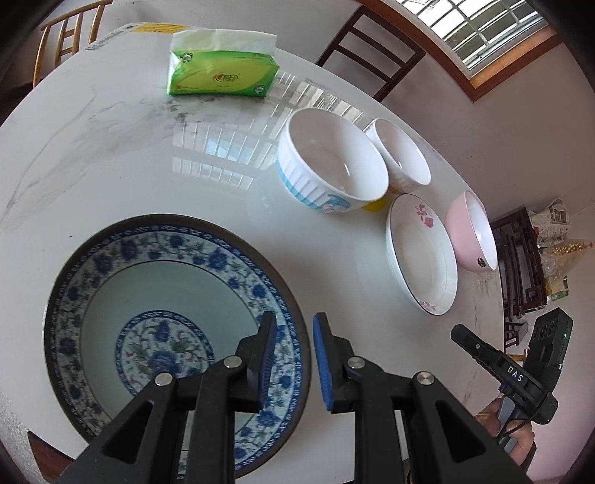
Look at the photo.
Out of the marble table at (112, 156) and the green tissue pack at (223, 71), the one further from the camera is the green tissue pack.
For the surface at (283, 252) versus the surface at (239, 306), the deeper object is the surface at (283, 252).
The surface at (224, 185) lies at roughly 19.6 cm from the camera.
